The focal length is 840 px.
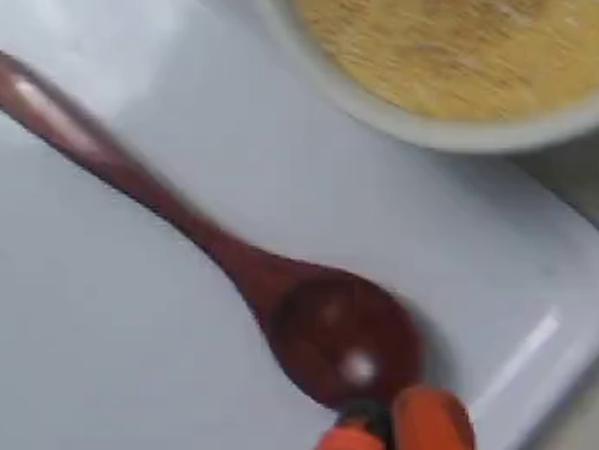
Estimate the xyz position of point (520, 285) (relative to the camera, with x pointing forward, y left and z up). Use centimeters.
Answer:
(25.5, -6.8, -1.9)

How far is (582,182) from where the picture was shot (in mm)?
253

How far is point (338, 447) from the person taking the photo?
0.10 meters

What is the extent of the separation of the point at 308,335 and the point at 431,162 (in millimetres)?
65

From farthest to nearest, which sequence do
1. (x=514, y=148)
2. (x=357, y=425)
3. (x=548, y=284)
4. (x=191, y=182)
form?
(x=191, y=182)
(x=548, y=284)
(x=514, y=148)
(x=357, y=425)

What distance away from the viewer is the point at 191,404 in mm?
275

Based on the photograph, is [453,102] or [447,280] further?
[447,280]

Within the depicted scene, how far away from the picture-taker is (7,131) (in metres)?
0.28

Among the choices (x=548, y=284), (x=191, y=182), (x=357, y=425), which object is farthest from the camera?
(x=191, y=182)

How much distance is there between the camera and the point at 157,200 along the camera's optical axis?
0.888 feet

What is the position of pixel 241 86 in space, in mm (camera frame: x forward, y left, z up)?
(270, 18, 43)

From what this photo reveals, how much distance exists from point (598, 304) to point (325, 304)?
0.08m

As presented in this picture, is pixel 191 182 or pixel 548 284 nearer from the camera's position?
pixel 548 284

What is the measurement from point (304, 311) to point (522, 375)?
0.230ft

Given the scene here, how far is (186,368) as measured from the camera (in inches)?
10.82

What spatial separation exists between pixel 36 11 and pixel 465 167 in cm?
14.5

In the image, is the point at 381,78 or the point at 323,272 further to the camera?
the point at 323,272

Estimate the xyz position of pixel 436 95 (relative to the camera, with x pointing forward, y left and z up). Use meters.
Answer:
(0.215, -0.035, 0.033)

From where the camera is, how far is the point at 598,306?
0.810 ft

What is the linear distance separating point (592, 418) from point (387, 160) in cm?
10.2

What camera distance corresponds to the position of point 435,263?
0.853 ft

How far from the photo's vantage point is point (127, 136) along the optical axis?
0.909ft

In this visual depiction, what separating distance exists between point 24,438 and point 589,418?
0.18 metres
